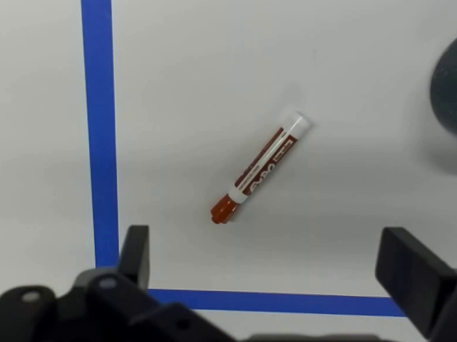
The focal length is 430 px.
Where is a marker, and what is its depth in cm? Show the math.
Pixel: (267, 160)
Edges: (212, 221), (304, 116)
Apparent size = √((304 - 212)² + (221 - 116)²) = 140 px
Physical size ≈ 12.0 cm
Distance from the camera = focal length × physical size / apparent size = 430 × 12.0 / 140 = 36.9 cm
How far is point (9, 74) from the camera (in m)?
0.356
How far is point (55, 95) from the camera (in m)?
0.362
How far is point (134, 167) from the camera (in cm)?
38.5
